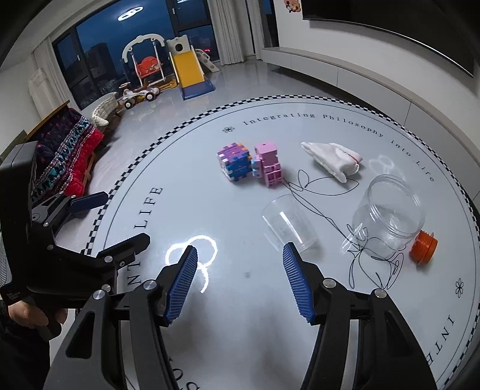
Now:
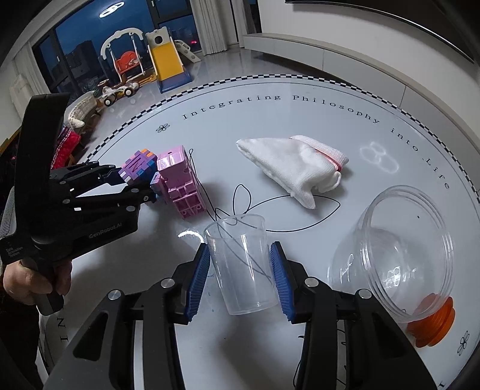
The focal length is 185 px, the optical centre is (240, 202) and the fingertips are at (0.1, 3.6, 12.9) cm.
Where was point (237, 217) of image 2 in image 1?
[302, 187]
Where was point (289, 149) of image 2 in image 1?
[330, 149]
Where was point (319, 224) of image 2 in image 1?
[348, 192]
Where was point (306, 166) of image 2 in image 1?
[340, 159]
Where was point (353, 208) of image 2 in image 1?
[366, 186]
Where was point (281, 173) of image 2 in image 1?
[328, 162]
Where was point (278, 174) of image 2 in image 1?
[326, 163]
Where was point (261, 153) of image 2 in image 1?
[316, 150]
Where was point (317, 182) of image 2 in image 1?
[346, 168]
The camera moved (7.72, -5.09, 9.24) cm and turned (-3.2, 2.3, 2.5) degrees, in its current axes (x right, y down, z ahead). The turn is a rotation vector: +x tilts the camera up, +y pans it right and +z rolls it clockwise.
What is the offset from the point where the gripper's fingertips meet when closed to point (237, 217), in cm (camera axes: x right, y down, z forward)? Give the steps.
Match in image 1: (302, 187)
Lens distortion: too large to triangulate
Depth: about 14.0 cm
Right of the camera = (x - centre x) * depth / focal length = (237 - 240) * 14.0 / 185 = -0.2 cm
Down from the camera = (y - centre y) * depth / focal length = (217 - 202) * 14.0 / 185 = 1.1 cm
From the fingertips = (right, down, depth) - fingertips = (-0.2, 1.1, 14.0) - (0.1, 3.6, 12.9) = (-0.3, -2.5, 1.1) cm
Between the fingers? no
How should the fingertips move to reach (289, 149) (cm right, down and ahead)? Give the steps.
Match in image 1: (330, 149)
Lens distortion: too large to triangulate
Depth: about 14.8 cm
Right of the camera: about 4.1 cm
Down from the camera: about -4.5 cm
From the fingertips = (right, down, depth) - fingertips = (4.1, -4.5, 14.8) - (0.1, 3.6, 12.9) = (4.0, -8.1, 1.9) cm
Between the fingers? no
